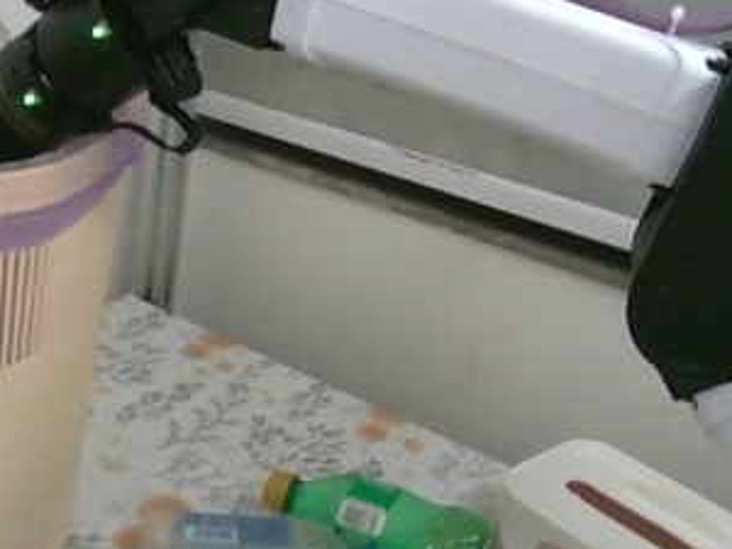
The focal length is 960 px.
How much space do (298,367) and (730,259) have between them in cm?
74.9

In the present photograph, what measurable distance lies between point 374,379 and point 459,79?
673mm

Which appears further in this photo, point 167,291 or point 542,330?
point 167,291

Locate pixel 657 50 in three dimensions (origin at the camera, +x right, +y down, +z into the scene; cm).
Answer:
(11.0, -8.4, 37.3)

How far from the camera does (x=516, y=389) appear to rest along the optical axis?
96.9 centimetres

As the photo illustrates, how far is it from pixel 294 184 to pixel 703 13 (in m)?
0.444

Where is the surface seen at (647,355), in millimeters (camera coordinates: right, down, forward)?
(114, 33, 394)

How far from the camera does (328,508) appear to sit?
2.153 ft

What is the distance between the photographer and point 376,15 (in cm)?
39.9

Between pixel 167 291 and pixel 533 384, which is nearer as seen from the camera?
pixel 533 384

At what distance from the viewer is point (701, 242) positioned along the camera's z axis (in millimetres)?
374

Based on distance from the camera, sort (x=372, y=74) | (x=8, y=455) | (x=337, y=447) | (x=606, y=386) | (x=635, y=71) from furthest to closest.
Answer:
(x=606, y=386) → (x=337, y=447) → (x=8, y=455) → (x=372, y=74) → (x=635, y=71)

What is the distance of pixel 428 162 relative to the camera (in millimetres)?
933

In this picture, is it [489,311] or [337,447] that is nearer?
[337,447]

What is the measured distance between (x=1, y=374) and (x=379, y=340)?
619 millimetres

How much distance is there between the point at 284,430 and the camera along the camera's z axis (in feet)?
2.715

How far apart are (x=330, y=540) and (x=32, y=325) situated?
0.264m

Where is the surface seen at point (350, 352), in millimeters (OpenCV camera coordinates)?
(-18, 86, 1051)

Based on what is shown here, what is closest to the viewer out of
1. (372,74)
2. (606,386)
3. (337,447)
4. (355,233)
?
(372,74)

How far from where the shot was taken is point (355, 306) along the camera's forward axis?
1036mm

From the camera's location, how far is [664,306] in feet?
1.258

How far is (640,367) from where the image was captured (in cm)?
90.2

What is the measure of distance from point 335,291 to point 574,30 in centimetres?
68.4
